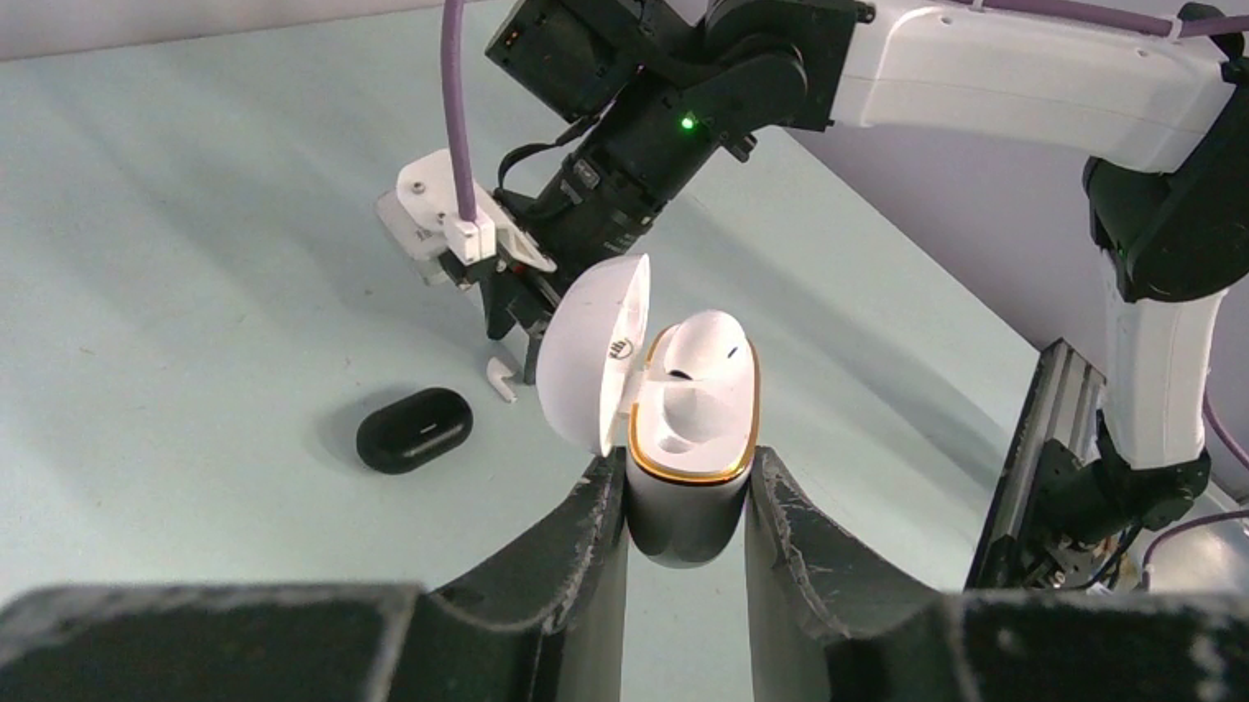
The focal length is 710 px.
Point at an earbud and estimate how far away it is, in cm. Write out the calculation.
Pixel: (709, 337)
Edge pixels: (668, 345), (745, 345)
Apparent size = 745 - 668 = 77 px
Physical size ≈ 1.5 cm
Distance = focal length × physical size / apparent size = 710 × 1.5 / 77 = 13.8 cm
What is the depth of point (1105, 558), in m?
0.629
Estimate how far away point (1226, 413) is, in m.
0.837
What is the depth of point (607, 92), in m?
0.341
